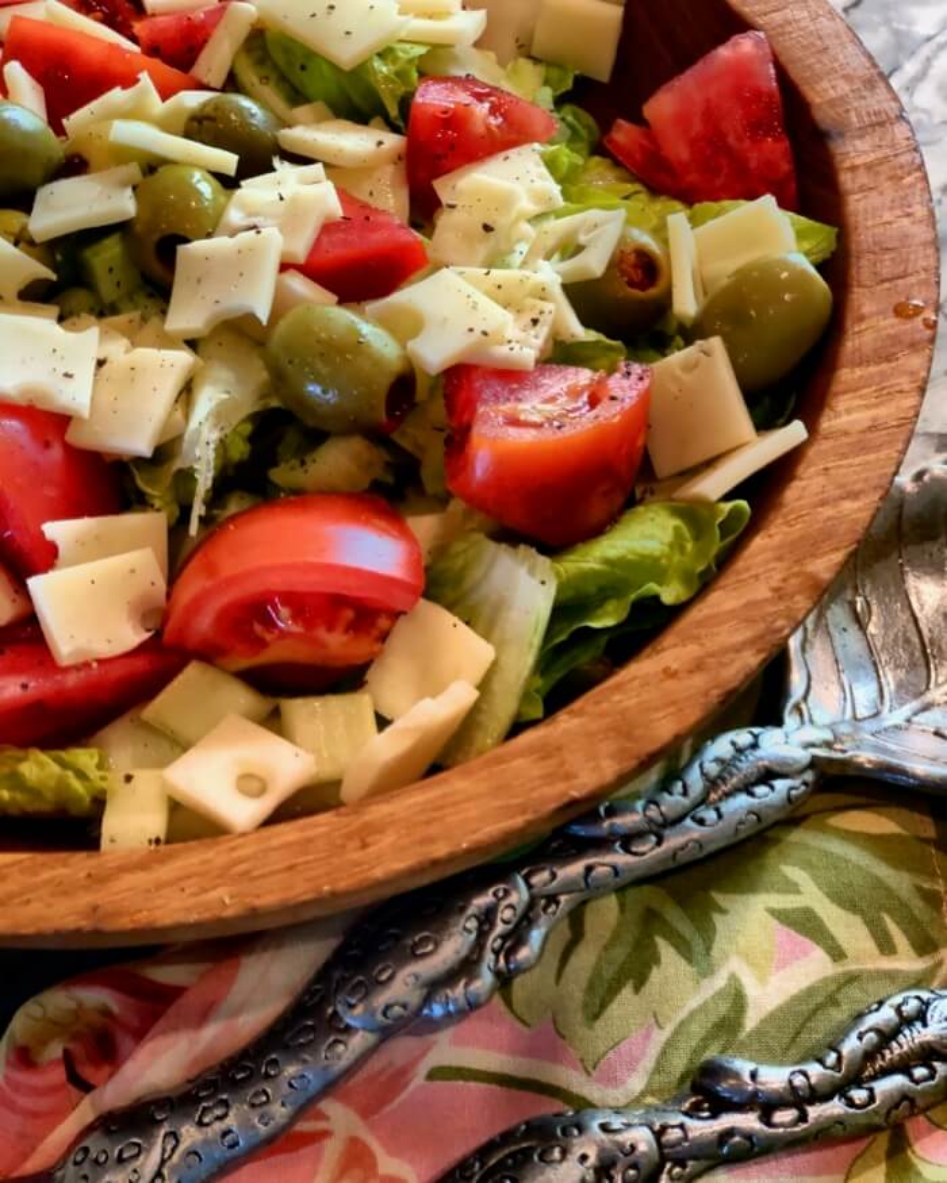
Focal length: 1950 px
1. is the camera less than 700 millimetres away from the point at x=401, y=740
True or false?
true
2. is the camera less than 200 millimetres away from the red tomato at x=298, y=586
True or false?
false
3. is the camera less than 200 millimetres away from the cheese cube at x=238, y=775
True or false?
false
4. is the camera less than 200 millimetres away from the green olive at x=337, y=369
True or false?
false
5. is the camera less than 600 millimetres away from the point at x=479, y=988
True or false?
true
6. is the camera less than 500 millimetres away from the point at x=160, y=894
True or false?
true
